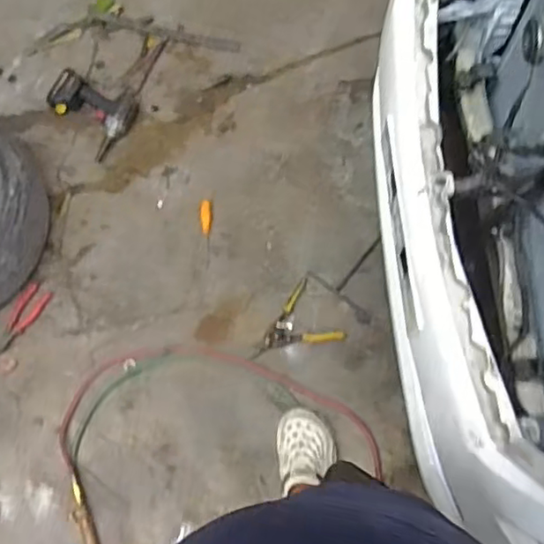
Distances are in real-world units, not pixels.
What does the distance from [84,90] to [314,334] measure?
879mm

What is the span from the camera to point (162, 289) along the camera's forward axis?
5.016ft

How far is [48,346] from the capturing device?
148.0cm

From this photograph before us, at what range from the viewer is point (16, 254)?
143.3 centimetres

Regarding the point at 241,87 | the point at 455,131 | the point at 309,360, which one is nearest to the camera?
the point at 455,131

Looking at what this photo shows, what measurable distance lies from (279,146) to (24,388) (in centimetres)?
86.6

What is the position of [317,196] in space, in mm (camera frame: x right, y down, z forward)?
(114, -189, 1578)

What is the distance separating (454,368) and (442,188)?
0.905 feet

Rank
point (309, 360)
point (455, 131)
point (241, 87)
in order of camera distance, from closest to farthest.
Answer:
point (455, 131), point (309, 360), point (241, 87)

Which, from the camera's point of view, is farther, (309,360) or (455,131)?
(309,360)

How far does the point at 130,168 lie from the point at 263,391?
66.8cm

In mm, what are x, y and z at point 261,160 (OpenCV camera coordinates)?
(-29, -287, 1635)

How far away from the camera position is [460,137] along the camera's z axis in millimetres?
1176

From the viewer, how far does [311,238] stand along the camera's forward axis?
60.61 inches

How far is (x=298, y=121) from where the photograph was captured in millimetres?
1678

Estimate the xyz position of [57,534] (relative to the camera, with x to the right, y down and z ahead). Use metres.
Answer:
(-0.464, 0.568, 1.337)

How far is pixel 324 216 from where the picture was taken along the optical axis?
155.8cm

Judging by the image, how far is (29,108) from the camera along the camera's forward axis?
1.714m

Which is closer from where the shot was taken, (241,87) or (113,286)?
(113,286)

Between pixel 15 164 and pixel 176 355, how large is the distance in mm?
590

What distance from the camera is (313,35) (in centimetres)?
175.3

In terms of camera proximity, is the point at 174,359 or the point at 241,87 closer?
the point at 174,359

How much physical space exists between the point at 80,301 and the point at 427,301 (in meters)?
0.905
